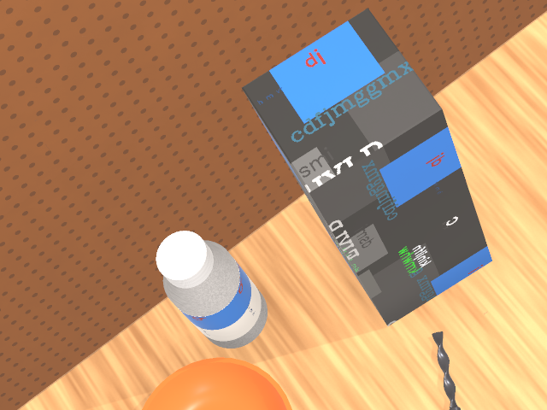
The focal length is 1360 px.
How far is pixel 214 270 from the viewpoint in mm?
771

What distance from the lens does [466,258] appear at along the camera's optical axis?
79.8 cm

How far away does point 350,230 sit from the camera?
69.7cm

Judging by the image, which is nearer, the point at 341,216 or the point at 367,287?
the point at 341,216

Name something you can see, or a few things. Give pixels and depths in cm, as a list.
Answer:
- bottle (211,289): 77.3 cm

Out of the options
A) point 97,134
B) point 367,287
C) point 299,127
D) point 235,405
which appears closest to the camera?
point 299,127

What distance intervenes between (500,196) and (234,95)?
18.77 inches

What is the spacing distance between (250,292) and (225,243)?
65.0cm

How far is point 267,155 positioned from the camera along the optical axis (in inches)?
54.34

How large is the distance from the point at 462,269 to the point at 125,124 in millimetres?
479

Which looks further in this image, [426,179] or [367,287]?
[367,287]

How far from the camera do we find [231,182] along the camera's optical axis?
137.8 cm

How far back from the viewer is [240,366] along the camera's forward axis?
0.82m

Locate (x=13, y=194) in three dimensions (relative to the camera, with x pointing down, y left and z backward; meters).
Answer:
(-0.009, 0.228, -1.187)

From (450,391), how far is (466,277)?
0.07 metres

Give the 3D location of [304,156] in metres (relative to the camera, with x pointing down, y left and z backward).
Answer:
(-0.023, -0.015, -0.653)

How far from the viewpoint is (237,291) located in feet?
2.59

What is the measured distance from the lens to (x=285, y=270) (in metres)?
0.86
